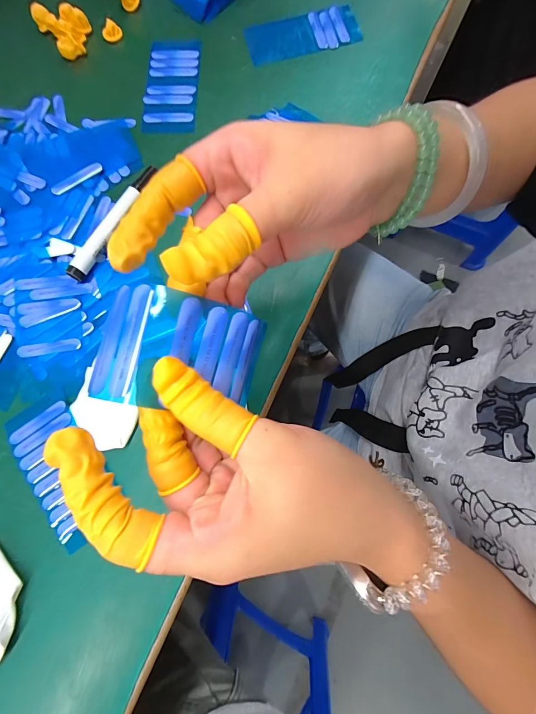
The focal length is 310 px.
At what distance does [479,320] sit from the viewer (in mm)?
305

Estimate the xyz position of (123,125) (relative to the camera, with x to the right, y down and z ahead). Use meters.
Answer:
(-0.147, -0.236, 0.315)

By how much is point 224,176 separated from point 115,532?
15.8 centimetres

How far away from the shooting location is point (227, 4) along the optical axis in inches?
13.93

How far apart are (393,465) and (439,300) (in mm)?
238

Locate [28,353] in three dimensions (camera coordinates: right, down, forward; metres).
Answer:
(-0.202, -0.003, 0.261)

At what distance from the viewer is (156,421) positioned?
135 millimetres

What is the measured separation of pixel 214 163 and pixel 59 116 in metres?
0.30

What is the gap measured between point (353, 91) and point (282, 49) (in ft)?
0.31

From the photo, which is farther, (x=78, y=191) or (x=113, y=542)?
(x=78, y=191)

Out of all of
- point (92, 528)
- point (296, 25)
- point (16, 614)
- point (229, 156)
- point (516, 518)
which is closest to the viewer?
point (92, 528)

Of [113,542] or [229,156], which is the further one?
[229,156]

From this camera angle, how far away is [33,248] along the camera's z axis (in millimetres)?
279

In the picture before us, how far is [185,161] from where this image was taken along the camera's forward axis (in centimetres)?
14.5

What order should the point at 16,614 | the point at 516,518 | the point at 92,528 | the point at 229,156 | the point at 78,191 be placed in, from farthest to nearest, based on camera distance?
1. the point at 78,191
2. the point at 16,614
3. the point at 516,518
4. the point at 229,156
5. the point at 92,528

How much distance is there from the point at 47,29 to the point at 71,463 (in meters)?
0.49

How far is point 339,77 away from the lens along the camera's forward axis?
1.063 ft

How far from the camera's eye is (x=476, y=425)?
0.26 m

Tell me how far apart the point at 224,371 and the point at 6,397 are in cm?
22.8

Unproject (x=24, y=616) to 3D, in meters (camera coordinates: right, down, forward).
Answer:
(-0.177, 0.189, 0.225)

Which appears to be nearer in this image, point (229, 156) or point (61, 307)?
point (229, 156)

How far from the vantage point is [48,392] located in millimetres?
258

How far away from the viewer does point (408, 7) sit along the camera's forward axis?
0.34m
